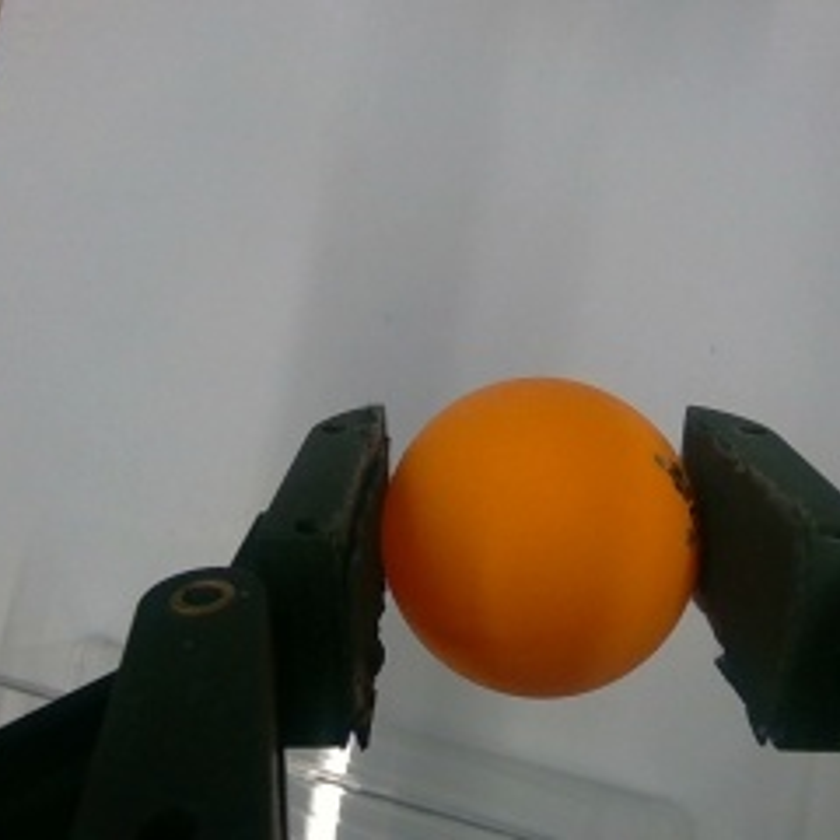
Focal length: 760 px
Query: Give your best guess for how wide the orange ball is. Measure in mm. No need to be exact.
Result: 32 millimetres.
Query: Give the depth of the orange ball relative to the camera. Measure in mm. No need to be exact.
Result: 74 millimetres.
